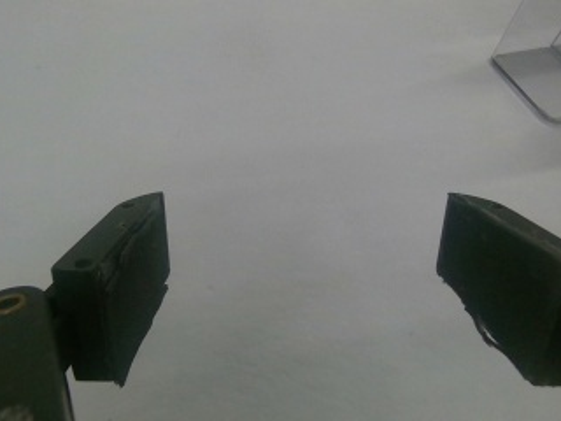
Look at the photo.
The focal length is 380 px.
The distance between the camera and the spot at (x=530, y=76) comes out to 218 mm.
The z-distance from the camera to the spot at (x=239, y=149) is 180 mm.
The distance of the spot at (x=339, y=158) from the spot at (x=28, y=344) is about 148 mm.
